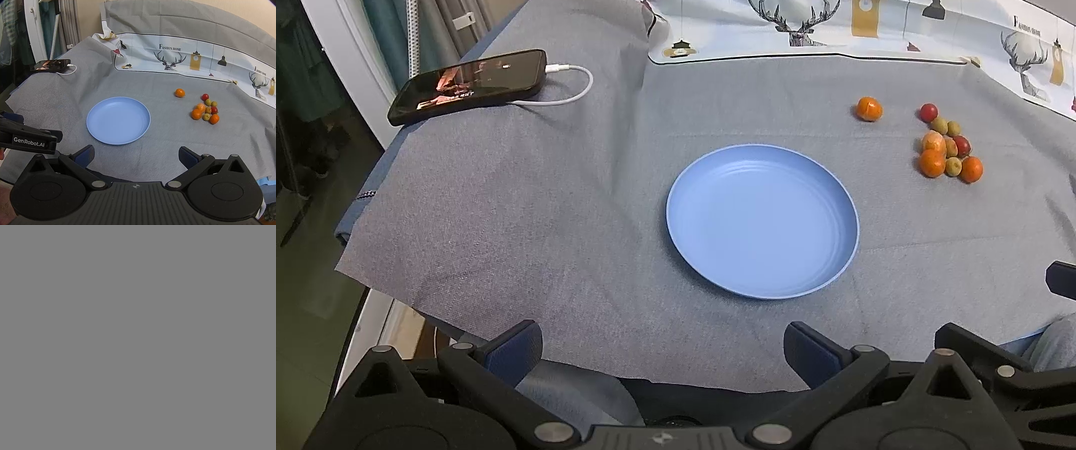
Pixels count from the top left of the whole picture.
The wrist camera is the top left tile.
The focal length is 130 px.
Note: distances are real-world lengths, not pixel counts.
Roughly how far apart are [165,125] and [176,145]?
0.082m

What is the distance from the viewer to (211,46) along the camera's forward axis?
55.5 centimetres

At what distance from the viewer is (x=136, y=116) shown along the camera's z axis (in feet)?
1.374

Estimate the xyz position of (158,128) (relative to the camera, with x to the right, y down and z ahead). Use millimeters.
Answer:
(68, 39, 401)

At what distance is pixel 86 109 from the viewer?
16.96 inches

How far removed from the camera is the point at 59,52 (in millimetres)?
776

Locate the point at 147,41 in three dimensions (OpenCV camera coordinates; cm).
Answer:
(6.1, -42.0, 64.9)

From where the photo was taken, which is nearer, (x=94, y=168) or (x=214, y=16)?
(x=94, y=168)

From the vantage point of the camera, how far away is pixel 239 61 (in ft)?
1.713

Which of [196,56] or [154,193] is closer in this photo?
[154,193]

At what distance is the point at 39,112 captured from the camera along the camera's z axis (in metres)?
0.281

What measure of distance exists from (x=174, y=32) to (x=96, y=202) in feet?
2.513

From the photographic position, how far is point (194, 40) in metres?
0.575

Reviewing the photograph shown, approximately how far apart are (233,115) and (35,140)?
0.610 metres

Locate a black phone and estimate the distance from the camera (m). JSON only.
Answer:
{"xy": [50, 64], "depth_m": 0.363}

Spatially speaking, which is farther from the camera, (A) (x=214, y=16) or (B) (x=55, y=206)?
(A) (x=214, y=16)

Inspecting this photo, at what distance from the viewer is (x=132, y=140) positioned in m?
0.344

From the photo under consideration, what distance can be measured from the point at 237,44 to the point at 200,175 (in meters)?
0.805

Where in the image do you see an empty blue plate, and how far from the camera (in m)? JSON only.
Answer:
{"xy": [118, 120], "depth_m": 0.409}
